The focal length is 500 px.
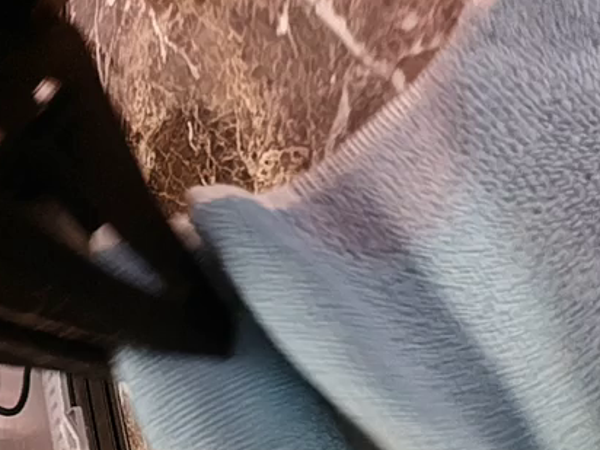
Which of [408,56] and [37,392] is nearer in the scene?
[408,56]

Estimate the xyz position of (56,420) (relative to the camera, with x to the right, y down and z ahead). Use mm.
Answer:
(-162, 132, 290)

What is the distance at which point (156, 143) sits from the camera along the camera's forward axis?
0.21 meters

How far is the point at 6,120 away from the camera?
0.07m

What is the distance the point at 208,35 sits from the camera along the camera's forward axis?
0.622ft

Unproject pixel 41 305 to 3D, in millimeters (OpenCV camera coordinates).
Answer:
(-36, 11, 62)

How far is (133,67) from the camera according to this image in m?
0.25

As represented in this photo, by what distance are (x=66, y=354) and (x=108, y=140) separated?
0.140 feet

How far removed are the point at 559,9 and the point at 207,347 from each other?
0.278 ft

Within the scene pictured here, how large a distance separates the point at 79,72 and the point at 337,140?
0.229ft

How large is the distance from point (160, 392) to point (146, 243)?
1.11 inches

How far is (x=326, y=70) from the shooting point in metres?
0.14

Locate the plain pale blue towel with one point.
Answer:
(538, 265)

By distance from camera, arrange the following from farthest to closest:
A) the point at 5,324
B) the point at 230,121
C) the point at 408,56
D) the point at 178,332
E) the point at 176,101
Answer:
1. the point at 176,101
2. the point at 230,121
3. the point at 408,56
4. the point at 178,332
5. the point at 5,324

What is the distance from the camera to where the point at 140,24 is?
0.25 m

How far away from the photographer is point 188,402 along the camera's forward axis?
0.272 feet

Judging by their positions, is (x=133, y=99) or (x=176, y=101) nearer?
(x=176, y=101)

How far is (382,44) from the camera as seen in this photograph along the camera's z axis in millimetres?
123
